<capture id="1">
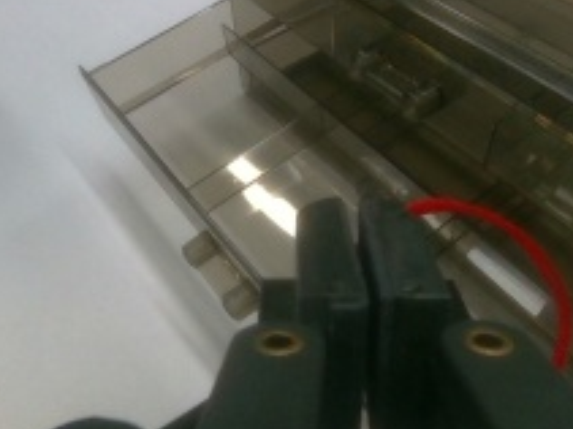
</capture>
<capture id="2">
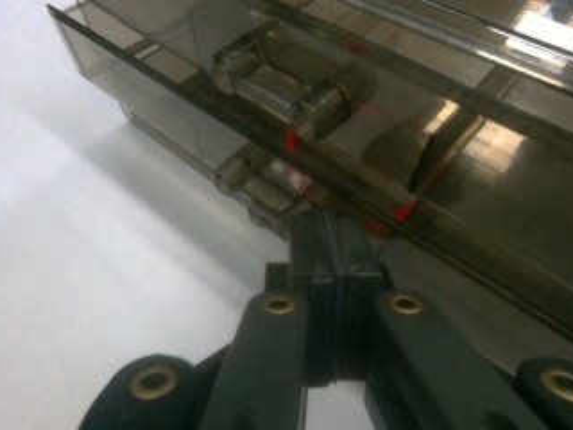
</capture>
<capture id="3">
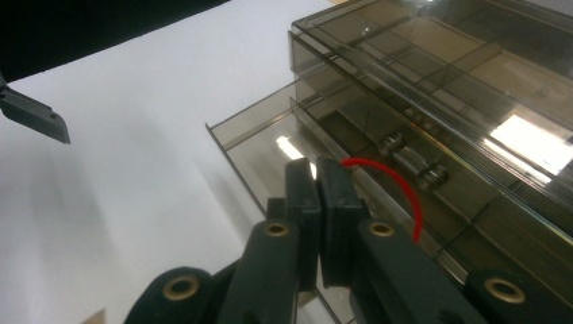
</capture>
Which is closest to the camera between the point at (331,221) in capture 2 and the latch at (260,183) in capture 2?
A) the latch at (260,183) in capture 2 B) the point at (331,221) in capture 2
B

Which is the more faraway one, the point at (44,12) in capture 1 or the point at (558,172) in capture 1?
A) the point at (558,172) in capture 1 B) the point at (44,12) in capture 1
B

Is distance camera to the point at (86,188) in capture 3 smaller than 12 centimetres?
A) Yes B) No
B

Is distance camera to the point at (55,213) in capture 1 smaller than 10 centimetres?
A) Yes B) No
B

